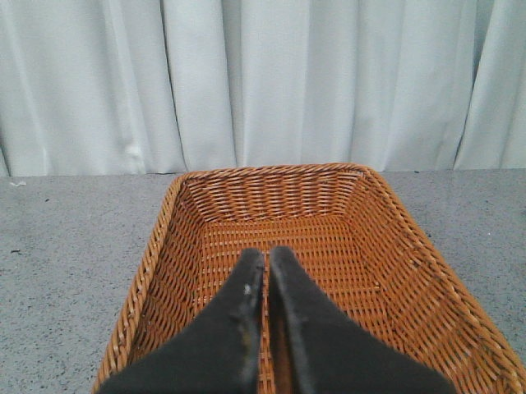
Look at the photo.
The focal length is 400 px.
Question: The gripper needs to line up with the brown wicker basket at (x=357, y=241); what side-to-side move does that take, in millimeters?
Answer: right 106

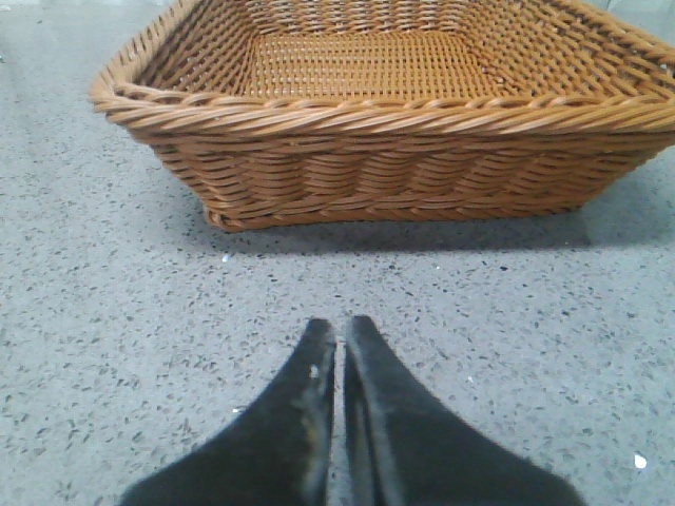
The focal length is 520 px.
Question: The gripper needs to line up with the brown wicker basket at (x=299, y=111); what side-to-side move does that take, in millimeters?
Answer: left 11

